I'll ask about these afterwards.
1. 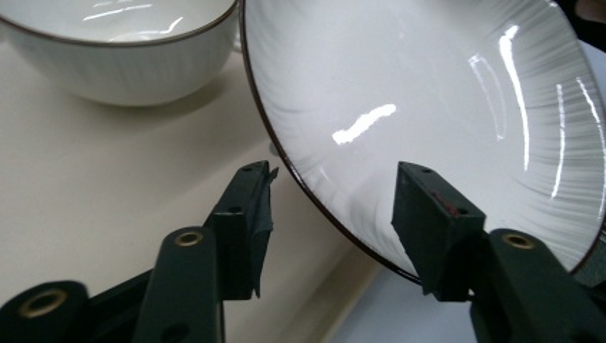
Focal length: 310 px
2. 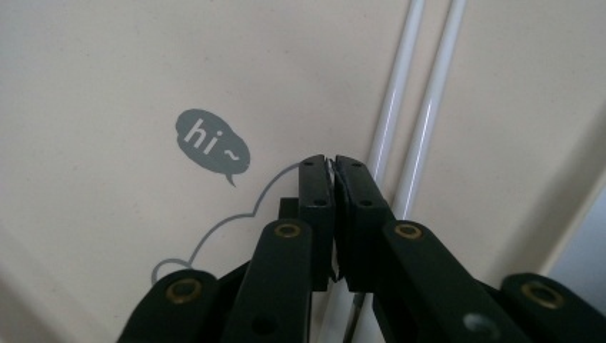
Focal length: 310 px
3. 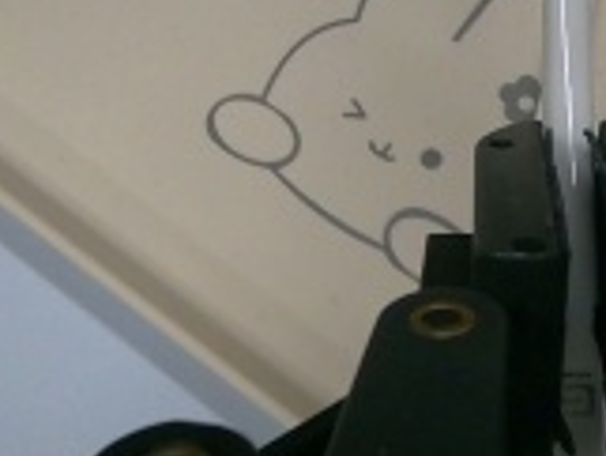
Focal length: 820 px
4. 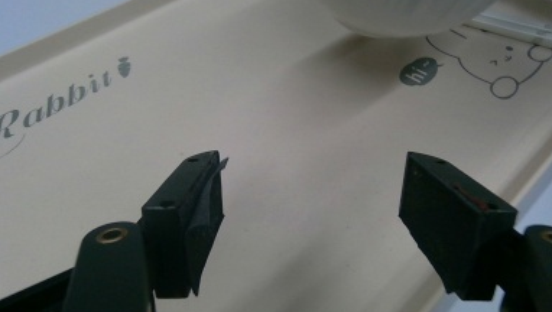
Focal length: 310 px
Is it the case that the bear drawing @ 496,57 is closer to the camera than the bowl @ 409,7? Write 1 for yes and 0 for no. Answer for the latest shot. 0
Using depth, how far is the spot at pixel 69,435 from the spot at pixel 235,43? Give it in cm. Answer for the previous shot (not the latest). ~8.7 cm
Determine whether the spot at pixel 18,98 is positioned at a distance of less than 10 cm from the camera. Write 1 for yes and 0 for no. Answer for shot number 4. 0
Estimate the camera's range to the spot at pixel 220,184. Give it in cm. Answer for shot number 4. Somewhere near 9.9 cm.
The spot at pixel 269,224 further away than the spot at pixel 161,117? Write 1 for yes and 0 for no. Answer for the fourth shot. 0
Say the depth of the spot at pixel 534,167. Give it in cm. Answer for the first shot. Roughly 17.2 cm.
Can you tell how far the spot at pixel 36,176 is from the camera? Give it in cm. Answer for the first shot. The camera is 15.4 cm from the spot at pixel 36,176.
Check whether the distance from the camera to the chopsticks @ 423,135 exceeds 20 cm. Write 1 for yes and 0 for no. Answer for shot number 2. 0
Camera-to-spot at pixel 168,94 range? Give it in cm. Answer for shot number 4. About 19.5 cm from the camera.
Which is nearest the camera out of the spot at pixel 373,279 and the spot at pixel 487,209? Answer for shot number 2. the spot at pixel 373,279
